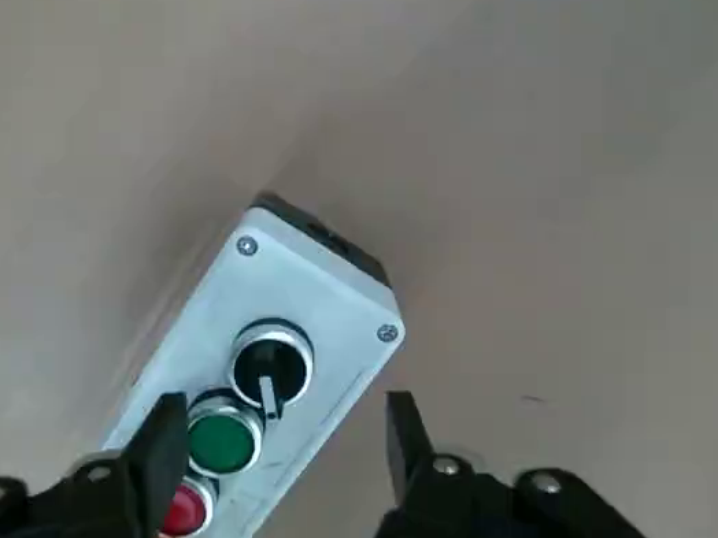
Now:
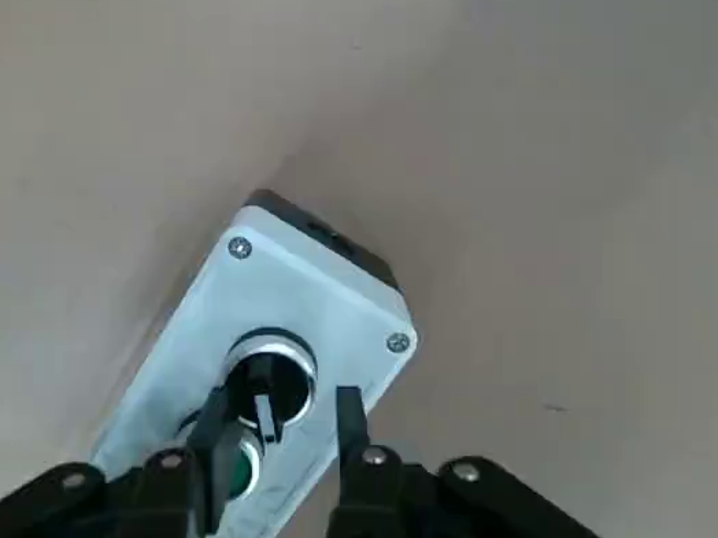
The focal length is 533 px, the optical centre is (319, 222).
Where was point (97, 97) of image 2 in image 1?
[113, 104]
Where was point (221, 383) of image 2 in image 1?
[229, 367]
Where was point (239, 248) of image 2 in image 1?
[246, 246]
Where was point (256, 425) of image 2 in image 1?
[260, 404]
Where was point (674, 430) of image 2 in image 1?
[642, 418]
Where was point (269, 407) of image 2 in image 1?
[271, 388]
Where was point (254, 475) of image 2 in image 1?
[256, 450]
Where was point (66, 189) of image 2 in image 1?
[82, 188]
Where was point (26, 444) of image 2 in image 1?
[41, 424]
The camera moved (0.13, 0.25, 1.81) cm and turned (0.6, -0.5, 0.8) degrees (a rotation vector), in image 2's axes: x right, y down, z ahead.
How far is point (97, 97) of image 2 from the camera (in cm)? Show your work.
Same point in image 1: (113, 104)
Lens distortion: small
Without the rotation = (113, 104) rotated by (-0.6, 0.5, -0.8) degrees = (117, 113)
Shift in x = 117 - 97 = 20 px
Pixels from centre = 117 - 319 = -202 px
Depth = (focal length * move right - pixels from centre * move ahead) / shift = (533 * 0.13 - (-202) * 1.81) / 20 = (69.29 - (-365.62)) / 20 = 434.91 / 20 = 21.7 cm
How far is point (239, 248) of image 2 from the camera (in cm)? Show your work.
Same point in image 1: (246, 246)
Lens distortion: small
Without the rotation = (246, 246) rotated by (-0.6, 0.5, -0.8) degrees = (251, 253)
Shift in x = 251 - 239 = 12 px
Pixels from centre = 251 - 319 = -68 px
Depth = (focal length * move right - pixels from centre * move ahead) / shift = (533 * 0.13 - (-68) * 1.81) / 12 = (69.29 - (-123.08)) / 12 = 192.37 / 12 = 16.0 cm
